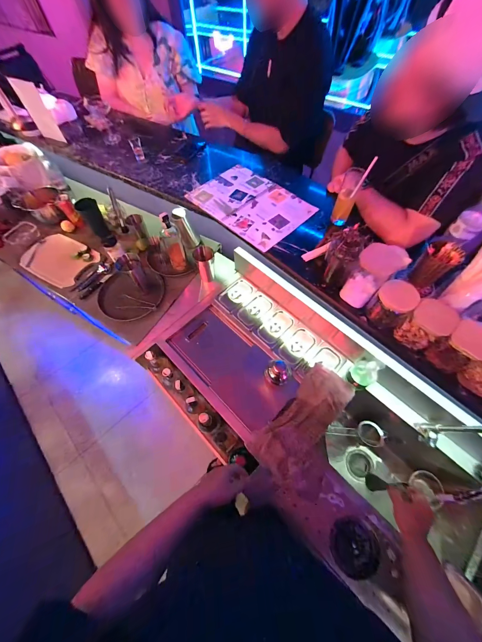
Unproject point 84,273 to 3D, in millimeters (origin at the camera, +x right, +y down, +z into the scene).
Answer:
(-715, -216, 1111)

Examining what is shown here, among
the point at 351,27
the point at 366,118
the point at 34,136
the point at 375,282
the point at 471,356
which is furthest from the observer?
the point at 351,27

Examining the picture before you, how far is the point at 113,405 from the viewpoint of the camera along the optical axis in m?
1.753

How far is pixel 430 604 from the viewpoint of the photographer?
0.447 m

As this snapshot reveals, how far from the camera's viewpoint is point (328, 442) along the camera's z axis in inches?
43.86

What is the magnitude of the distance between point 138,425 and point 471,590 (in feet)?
5.259

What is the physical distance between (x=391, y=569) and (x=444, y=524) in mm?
492

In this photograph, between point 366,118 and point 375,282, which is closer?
point 375,282

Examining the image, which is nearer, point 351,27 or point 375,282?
point 375,282

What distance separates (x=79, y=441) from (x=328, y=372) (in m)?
1.713

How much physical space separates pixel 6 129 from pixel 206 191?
51.25 inches

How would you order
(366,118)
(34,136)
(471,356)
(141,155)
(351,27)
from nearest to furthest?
1. (471,356)
2. (366,118)
3. (141,155)
4. (34,136)
5. (351,27)

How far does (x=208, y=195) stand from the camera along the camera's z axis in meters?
0.940

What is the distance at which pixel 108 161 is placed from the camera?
41.61 inches

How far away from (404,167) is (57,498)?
230.2 cm

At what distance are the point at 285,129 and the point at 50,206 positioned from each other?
1318mm

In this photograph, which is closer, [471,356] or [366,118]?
[471,356]

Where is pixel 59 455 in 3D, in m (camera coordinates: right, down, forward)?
(-1.161, 0.860, 1.559)

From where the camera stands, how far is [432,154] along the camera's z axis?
28.41 inches

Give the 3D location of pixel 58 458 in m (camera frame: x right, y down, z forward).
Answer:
(-1.164, 0.876, 1.553)

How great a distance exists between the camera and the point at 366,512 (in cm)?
70.4

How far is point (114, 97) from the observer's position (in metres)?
1.353

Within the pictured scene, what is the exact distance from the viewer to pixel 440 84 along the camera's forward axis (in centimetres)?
63.7
